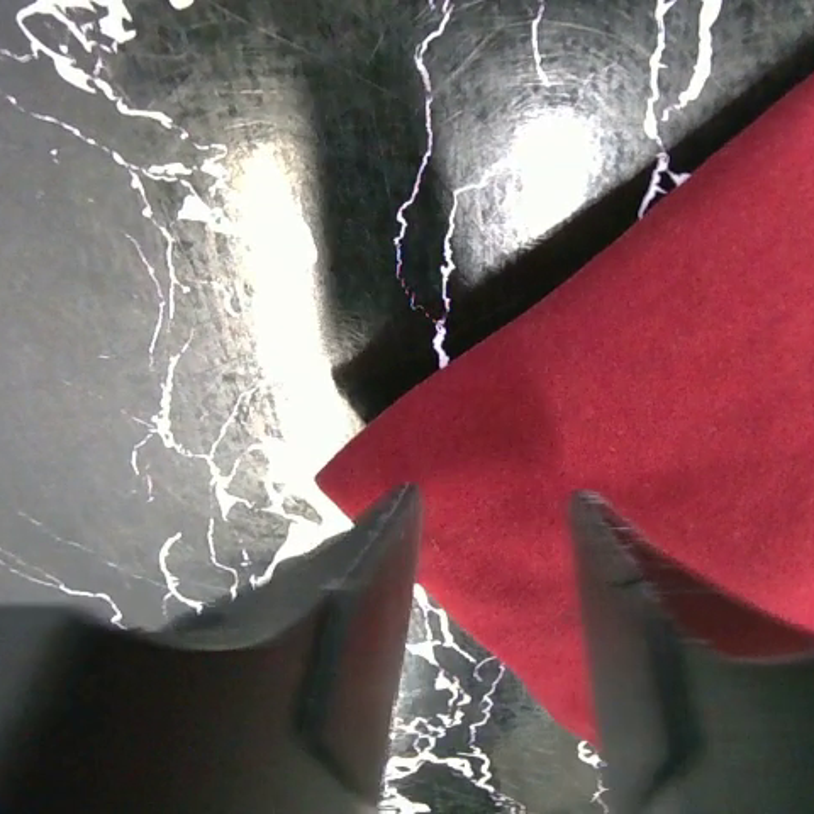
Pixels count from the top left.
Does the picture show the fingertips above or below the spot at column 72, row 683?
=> above
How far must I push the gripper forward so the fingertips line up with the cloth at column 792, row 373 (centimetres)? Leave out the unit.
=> 2.9
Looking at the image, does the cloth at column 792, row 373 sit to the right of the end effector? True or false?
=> true
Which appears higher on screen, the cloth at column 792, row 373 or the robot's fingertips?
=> the cloth at column 792, row 373
